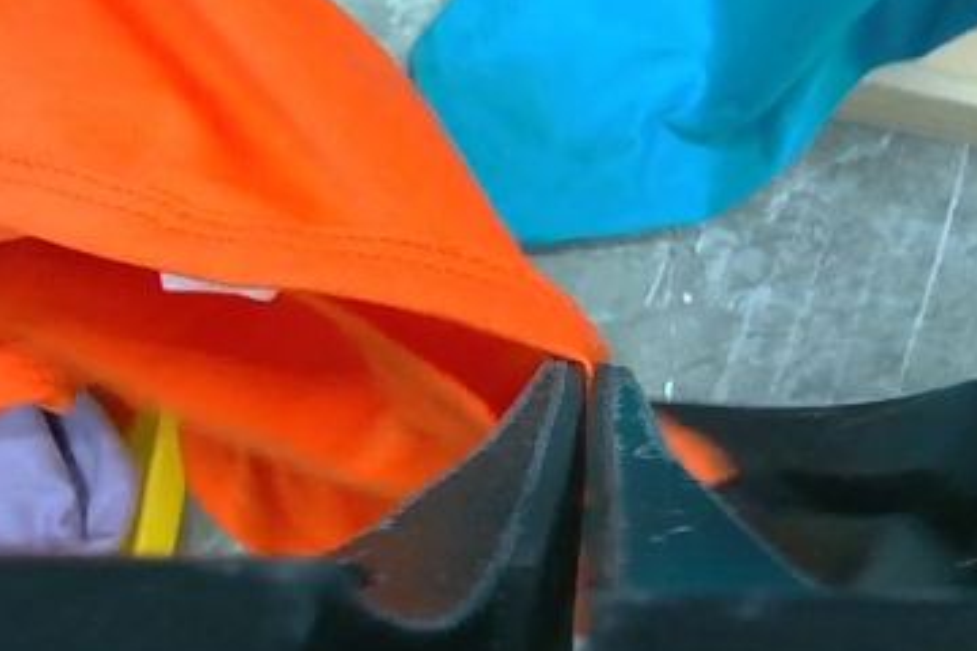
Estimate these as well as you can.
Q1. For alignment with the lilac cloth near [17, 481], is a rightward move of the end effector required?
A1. No.

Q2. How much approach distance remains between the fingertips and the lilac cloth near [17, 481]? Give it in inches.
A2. Approx. 2.7 in.

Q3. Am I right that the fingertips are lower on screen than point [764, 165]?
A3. Yes.

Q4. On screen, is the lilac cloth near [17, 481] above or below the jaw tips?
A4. Below.

